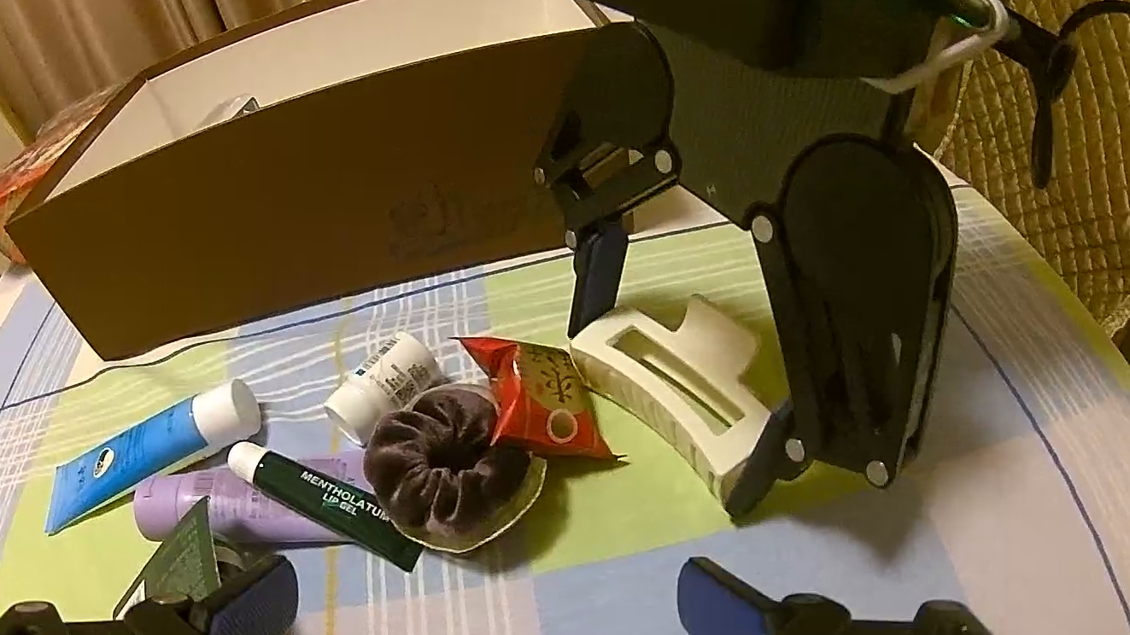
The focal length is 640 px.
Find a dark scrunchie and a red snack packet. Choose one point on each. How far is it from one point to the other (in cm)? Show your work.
Dark scrunchie: pixel (438, 478), depth ≈ 20.5 cm
Red snack packet: pixel (537, 386), depth ≈ 22.7 cm
Offset in the image plane ≈ 4.5 cm
Depth offset = 22.7 - 20.5 = 2.2 cm
Straight-line distance = √(offset in the image plane² + depth offset²) = √(4.5² + 2.2²) = 5.0 cm
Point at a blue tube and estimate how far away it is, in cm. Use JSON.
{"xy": [201, 424], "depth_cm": 26.5}
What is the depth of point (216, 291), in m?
0.324
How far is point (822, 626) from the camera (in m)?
0.082
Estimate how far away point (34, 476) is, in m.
0.305
